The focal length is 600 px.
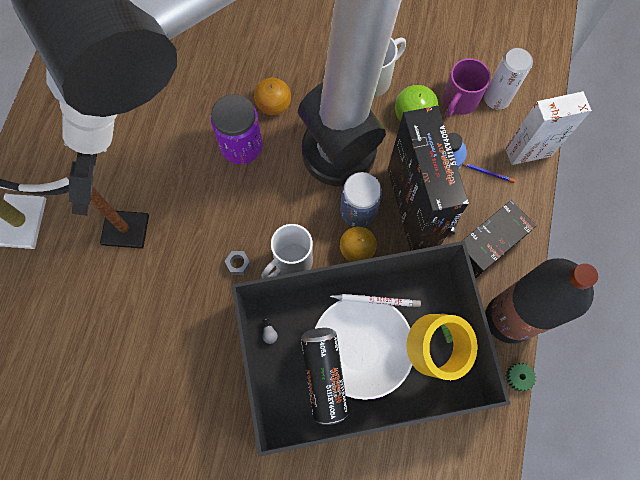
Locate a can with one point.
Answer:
[324,375]

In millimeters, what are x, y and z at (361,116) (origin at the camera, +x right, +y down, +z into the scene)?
(66, -196, 952)

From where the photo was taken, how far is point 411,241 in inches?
41.80

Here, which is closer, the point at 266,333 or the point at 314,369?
the point at 314,369

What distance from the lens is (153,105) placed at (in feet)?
3.853

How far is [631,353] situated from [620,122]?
2.081ft

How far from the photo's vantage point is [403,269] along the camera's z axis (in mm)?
1055

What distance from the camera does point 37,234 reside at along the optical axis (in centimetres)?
108.8

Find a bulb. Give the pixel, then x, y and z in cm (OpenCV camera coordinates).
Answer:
[268,332], at (-8.7, 15.6, 101.5)

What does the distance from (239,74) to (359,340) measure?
0.580 m

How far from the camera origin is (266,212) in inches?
43.67

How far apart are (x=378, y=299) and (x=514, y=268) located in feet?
0.937

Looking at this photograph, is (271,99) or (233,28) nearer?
(271,99)

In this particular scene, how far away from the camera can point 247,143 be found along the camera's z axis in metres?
1.062

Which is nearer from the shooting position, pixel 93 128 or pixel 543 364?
pixel 93 128

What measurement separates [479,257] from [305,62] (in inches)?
20.67

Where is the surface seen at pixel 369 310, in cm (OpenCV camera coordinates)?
(8.2, 11.7, 100.1)

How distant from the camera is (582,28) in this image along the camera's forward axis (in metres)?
2.185

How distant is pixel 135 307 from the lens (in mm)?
1054
